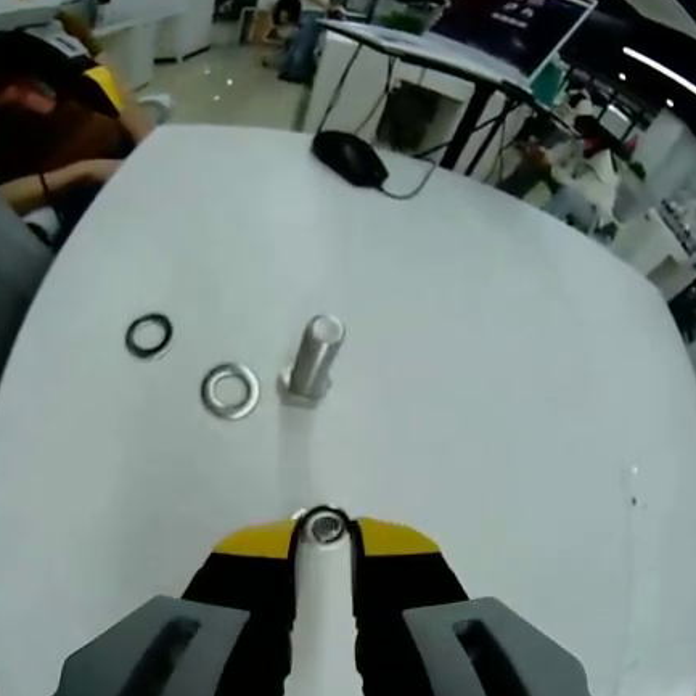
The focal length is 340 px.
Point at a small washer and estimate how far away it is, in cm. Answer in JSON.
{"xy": [224, 372], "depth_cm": 21.2}
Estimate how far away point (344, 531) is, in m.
0.122
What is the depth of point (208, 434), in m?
0.193
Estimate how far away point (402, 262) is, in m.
0.295
